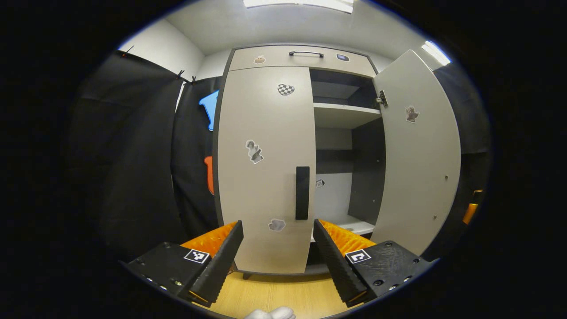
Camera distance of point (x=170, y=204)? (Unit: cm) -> 64.1 centimetres.
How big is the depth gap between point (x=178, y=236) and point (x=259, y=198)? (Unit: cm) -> 29.6 centimetres.
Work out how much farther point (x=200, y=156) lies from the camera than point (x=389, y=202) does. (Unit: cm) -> 46.8 centimetres.
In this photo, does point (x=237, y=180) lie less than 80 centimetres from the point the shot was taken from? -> Yes.
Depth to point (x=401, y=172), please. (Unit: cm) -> 26.2 centimetres.
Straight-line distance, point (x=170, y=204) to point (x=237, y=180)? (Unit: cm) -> 71.4 centimetres.
